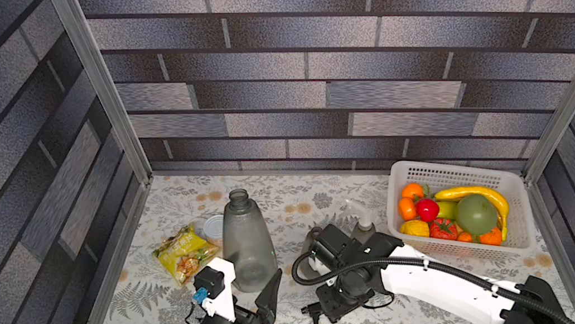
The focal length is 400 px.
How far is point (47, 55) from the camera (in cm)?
82.5
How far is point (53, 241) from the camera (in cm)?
85.0
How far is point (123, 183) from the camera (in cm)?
117.1
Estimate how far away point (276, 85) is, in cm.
105.1
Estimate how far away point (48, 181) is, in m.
0.83
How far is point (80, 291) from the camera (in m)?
0.95
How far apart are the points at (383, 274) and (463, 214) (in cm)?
50.6
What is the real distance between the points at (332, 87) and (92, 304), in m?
0.82
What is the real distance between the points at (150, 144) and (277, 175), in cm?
38.3
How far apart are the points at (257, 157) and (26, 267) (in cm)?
65.4
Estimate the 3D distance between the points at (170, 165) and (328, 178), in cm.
49.6
